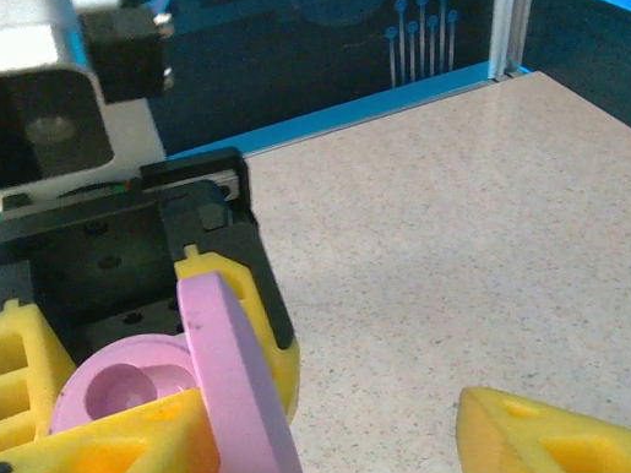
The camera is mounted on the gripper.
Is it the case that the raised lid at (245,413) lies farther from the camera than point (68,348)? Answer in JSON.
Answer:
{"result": false}
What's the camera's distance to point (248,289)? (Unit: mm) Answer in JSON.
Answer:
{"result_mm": 134}
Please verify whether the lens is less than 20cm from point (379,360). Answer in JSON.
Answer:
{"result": false}
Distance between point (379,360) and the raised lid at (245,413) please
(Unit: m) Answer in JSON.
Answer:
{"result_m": 0.391}
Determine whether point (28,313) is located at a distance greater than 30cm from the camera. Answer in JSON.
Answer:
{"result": false}
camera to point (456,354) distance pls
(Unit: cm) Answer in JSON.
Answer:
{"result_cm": 44.2}
